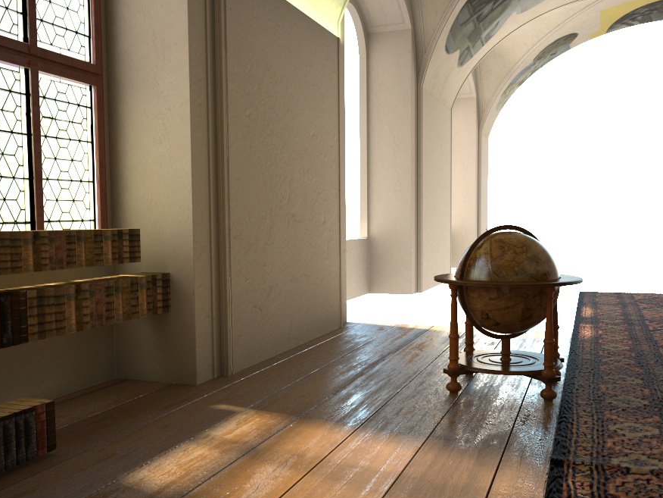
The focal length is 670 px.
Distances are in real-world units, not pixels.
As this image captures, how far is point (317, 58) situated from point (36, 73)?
12.9 feet

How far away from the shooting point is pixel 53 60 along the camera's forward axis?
5.64 meters

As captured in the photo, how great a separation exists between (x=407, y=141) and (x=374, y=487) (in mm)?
10338

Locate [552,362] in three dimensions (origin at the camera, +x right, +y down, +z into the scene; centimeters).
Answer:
(181, 93, 544)

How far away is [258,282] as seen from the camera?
23.2 feet

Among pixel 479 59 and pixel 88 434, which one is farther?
pixel 479 59

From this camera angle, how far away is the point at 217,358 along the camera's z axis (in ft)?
21.3

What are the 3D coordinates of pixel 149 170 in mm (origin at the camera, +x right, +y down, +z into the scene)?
(-1676, -724, 6226)

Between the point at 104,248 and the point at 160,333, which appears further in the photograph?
the point at 160,333

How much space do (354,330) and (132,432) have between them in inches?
186

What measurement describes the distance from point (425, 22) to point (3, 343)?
1092 centimetres

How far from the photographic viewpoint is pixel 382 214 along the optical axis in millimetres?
13630

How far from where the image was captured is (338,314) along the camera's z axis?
9.32m

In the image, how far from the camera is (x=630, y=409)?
5.10m

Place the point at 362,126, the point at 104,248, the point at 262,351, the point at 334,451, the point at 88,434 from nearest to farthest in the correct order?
1. the point at 334,451
2. the point at 88,434
3. the point at 104,248
4. the point at 262,351
5. the point at 362,126

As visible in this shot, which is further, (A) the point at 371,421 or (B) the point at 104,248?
(B) the point at 104,248

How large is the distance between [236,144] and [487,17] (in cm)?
1008

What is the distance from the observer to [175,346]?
6210 mm

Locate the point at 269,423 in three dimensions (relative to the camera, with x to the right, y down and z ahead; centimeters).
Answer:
(-46, 129, 494)

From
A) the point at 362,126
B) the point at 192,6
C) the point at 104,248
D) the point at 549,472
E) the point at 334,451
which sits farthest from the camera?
the point at 362,126

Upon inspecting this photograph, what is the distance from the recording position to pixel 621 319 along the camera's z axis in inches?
381

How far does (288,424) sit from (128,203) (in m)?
2.73

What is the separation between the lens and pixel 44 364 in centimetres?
563
